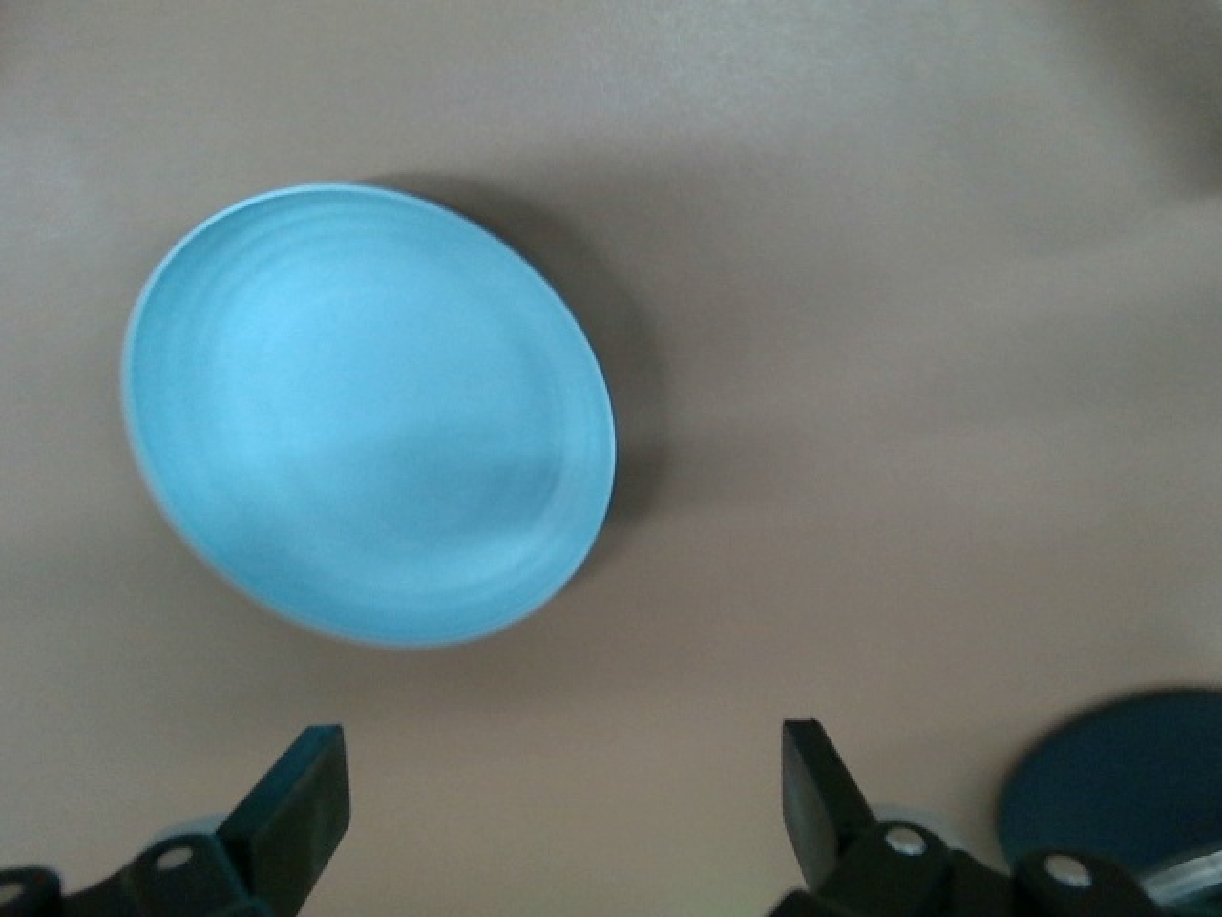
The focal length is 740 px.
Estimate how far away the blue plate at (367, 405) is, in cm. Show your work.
Physical size ~ 20.3 cm
Edges: (150, 278), (586, 550)
Size in the image = sqrt((586 - 150)**2 + (550 - 278)**2) = 514 px
Depth = focal length * physical size / size in the image = 740 * 20.3 / 514 = 29.2 cm
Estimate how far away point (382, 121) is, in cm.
26.6
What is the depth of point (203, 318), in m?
0.298
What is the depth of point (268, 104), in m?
0.266
